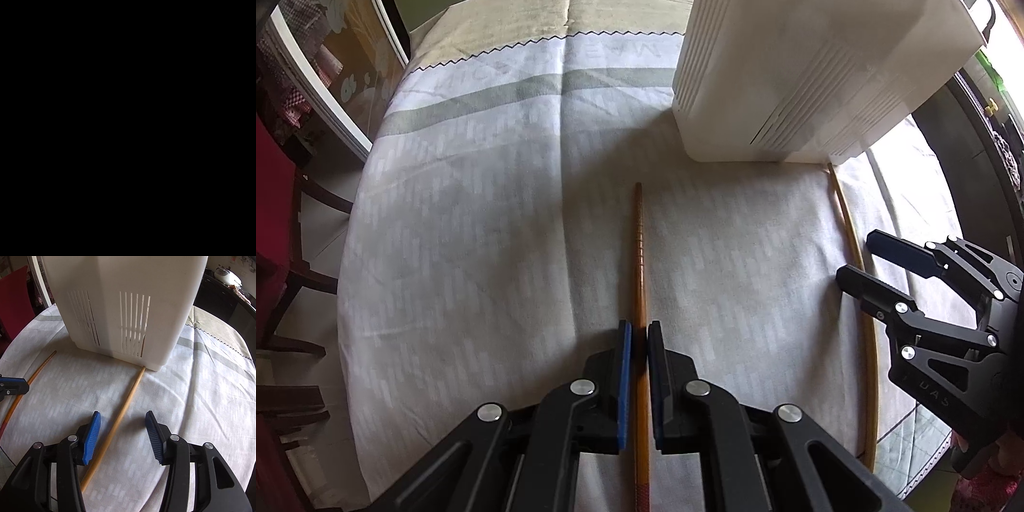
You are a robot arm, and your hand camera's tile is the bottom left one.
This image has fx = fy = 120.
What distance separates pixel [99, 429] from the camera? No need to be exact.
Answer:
approximately 12 cm
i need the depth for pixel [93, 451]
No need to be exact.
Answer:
approximately 11 cm
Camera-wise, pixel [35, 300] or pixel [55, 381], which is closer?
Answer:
pixel [55, 381]
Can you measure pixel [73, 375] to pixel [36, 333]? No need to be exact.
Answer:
approximately 17 cm
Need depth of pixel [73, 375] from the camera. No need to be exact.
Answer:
approximately 15 cm
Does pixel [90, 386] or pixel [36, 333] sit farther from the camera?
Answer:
pixel [36, 333]
